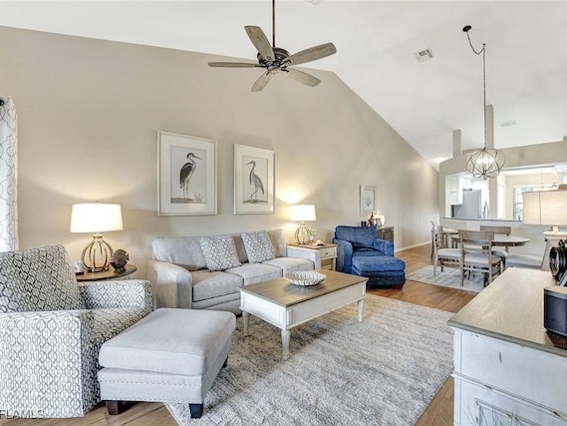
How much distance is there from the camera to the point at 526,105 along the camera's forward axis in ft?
17.9

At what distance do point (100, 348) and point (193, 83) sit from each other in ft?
10.6

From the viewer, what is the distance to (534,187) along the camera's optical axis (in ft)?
30.0

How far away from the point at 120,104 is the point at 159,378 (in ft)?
9.53

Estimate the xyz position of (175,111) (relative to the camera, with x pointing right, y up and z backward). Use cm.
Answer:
(-136, 129, -368)

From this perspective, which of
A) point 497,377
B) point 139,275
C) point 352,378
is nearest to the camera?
point 497,377

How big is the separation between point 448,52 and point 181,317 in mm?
5240

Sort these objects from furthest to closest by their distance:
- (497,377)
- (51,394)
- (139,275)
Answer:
(139,275) → (51,394) → (497,377)

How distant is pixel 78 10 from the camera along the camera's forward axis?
259 cm

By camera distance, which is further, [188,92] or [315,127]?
[315,127]

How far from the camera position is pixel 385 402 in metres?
1.80

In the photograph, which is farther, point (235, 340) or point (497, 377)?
point (235, 340)

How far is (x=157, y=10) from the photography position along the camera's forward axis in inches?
107

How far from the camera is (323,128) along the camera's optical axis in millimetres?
5510

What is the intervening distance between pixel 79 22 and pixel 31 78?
0.70 meters

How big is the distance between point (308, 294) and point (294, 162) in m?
3.02

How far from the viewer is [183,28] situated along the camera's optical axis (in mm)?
3100

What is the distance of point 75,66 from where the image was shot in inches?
118

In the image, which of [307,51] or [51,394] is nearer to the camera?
[51,394]

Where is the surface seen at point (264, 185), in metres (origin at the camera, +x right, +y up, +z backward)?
(-0.29, 0.44, -4.59)

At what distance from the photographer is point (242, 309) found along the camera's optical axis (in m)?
2.76

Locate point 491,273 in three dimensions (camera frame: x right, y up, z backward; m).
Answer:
(3.13, -0.91, -4.18)

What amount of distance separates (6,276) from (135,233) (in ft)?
5.19
